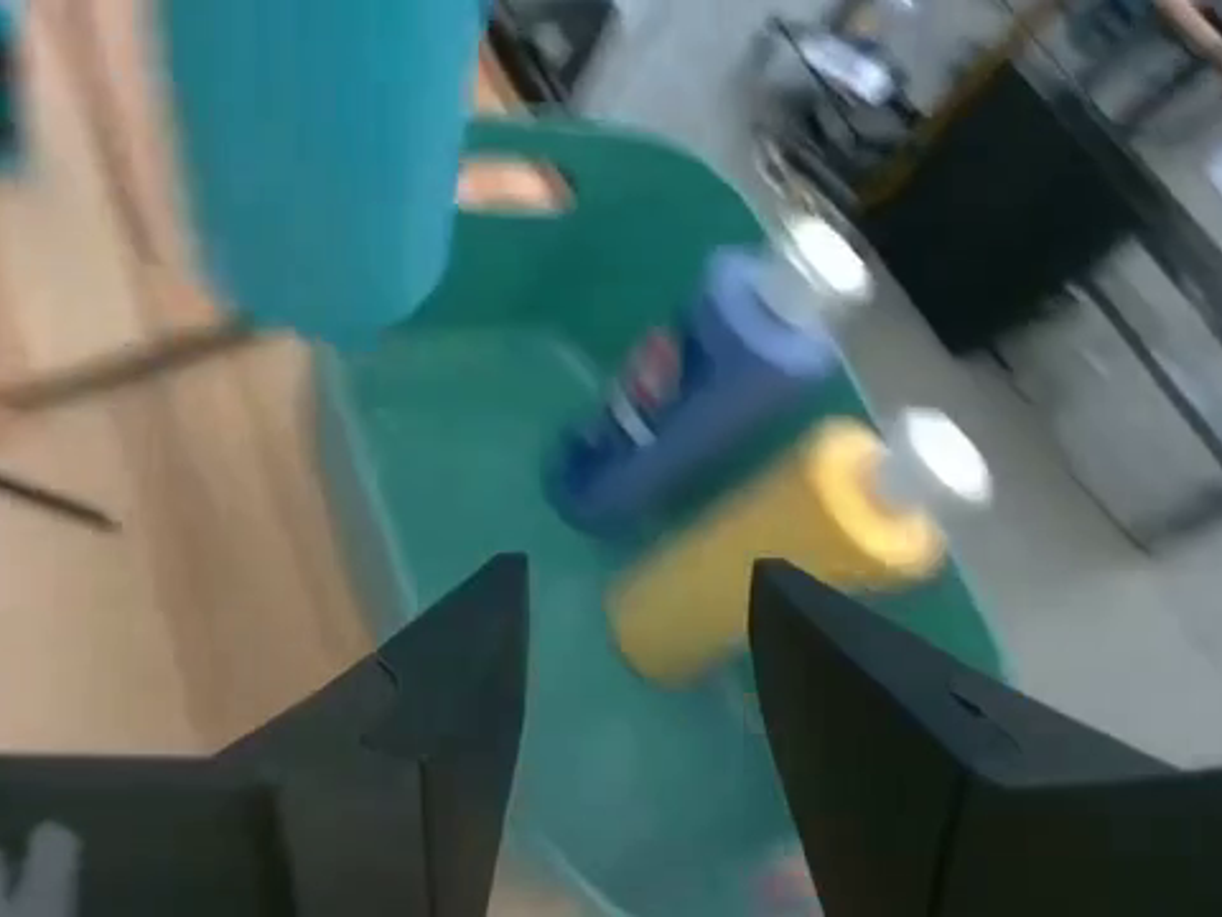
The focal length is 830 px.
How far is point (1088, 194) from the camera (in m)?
1.952
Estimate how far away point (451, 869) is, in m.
0.060
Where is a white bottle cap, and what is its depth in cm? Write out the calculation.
Pixel: (933, 475)
Opposite edges: (933, 408), (933, 510)
Span in pixels = 510 - 408 = 102 px
True span ≈ 3.1 cm
Depth = focal length × true span / span in pixels = 830 × 3.1 / 102 = 25.2 cm
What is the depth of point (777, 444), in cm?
34.6
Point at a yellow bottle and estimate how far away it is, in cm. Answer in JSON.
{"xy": [831, 513], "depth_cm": 24.9}
